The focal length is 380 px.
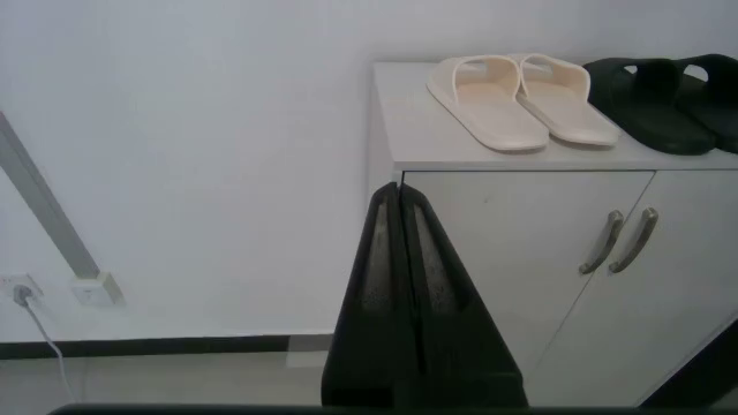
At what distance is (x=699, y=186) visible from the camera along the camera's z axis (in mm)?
369

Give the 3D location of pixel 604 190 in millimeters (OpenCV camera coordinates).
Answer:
(227, -19, 361)

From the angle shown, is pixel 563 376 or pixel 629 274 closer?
pixel 629 274

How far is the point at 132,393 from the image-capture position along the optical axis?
84.8cm

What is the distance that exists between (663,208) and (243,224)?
614 mm

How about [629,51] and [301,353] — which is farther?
[301,353]

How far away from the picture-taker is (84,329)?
844mm

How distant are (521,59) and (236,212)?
1.675 ft

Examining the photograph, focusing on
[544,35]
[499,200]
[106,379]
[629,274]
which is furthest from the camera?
[106,379]

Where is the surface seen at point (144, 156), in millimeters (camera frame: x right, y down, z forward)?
(-351, -86, 598)

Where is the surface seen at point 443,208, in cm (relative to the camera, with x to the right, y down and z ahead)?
(7.1, -0.2, 35.1)

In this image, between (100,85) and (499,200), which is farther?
(100,85)

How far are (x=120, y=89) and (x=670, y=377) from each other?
975mm

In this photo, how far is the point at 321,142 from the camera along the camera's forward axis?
60.7cm

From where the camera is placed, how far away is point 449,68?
1.292 feet

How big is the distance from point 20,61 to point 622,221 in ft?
2.488

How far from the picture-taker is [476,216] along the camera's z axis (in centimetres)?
36.3

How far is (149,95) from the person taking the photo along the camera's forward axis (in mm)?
542

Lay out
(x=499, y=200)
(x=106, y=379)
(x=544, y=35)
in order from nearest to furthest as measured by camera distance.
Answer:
(x=499, y=200) < (x=544, y=35) < (x=106, y=379)

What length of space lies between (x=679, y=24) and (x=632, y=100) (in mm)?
267

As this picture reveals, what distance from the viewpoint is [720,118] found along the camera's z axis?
388 millimetres

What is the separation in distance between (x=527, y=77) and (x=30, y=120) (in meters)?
0.682

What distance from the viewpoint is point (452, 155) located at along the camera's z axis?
32.7 centimetres
